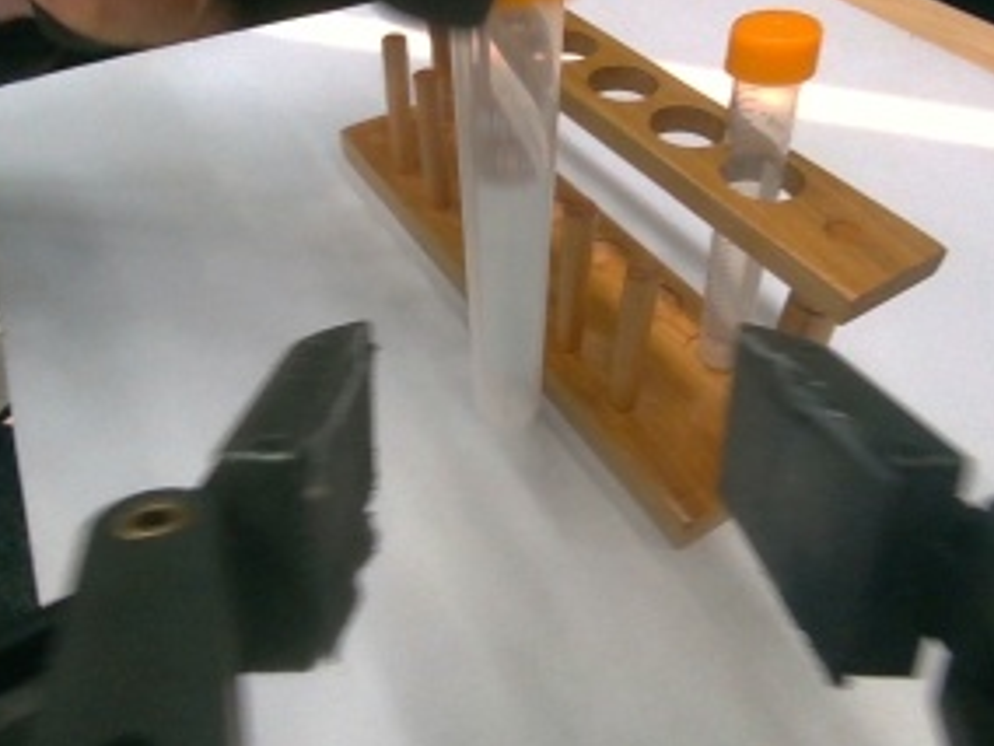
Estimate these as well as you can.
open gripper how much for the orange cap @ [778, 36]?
Looks like 1.9 cm.
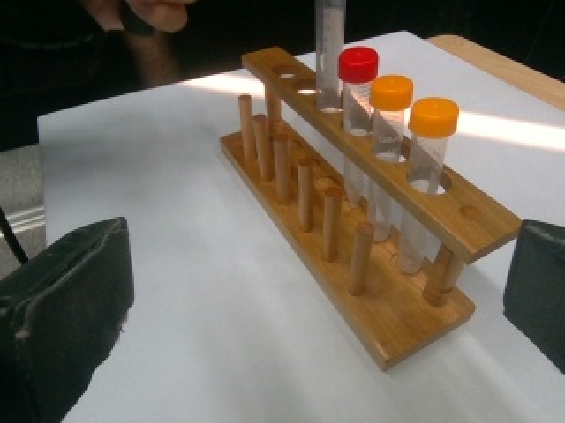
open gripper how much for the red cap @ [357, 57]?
Looks like 1.9 cm.
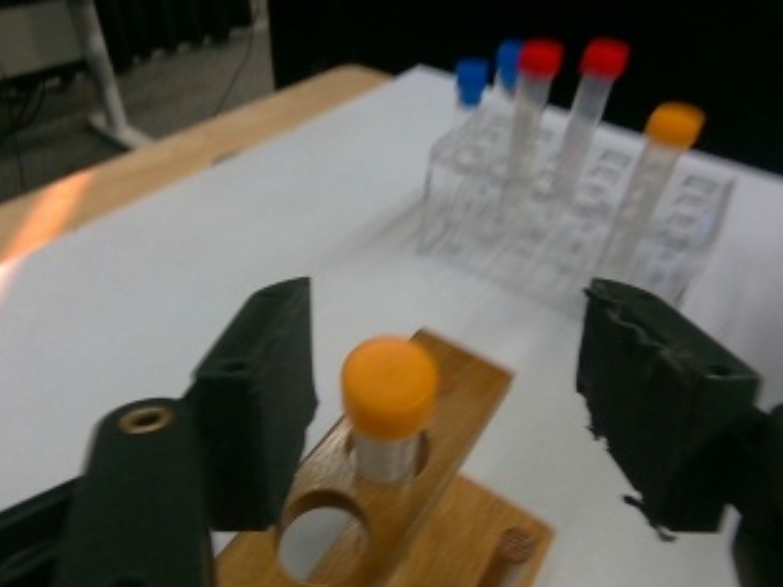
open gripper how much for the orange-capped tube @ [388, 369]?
Looks like 1.9 cm.
